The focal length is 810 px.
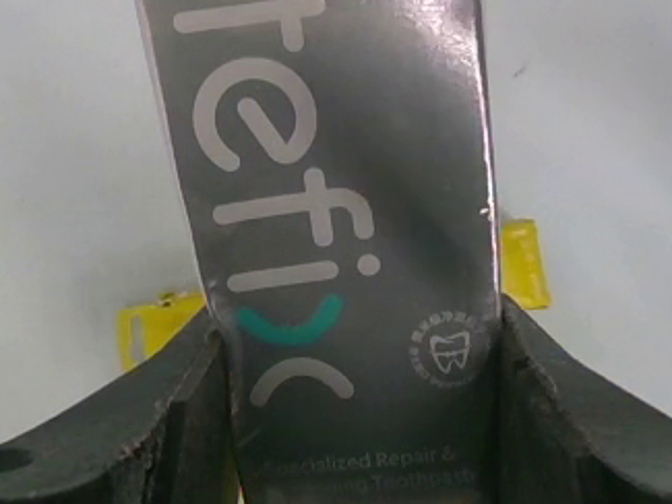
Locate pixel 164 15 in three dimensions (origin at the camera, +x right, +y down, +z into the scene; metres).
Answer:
(-0.023, -0.032, 0.108)

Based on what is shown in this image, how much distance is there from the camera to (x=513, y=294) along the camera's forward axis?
0.338 meters

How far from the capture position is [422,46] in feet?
0.359

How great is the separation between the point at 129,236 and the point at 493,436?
0.881 feet

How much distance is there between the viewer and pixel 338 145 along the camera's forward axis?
114mm

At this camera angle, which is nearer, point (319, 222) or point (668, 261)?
point (319, 222)

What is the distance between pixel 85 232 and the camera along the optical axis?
1.203 ft

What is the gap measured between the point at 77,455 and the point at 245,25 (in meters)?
0.058

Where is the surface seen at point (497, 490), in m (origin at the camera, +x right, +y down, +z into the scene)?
(0.026, 0.039, 0.132)

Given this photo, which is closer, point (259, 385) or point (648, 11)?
point (259, 385)

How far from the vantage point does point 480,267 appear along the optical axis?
12.0cm

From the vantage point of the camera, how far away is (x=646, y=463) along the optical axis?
0.073 metres

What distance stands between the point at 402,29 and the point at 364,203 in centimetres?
2.5

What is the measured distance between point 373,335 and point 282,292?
0.015 metres

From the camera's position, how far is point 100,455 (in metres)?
0.080

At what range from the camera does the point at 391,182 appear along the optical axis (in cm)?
11.6

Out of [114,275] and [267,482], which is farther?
[114,275]

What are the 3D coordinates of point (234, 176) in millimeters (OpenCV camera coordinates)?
(-14, -11, 115)

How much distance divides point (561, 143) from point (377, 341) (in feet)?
0.933

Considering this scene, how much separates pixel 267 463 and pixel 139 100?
0.277 metres

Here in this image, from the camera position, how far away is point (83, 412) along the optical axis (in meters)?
0.094
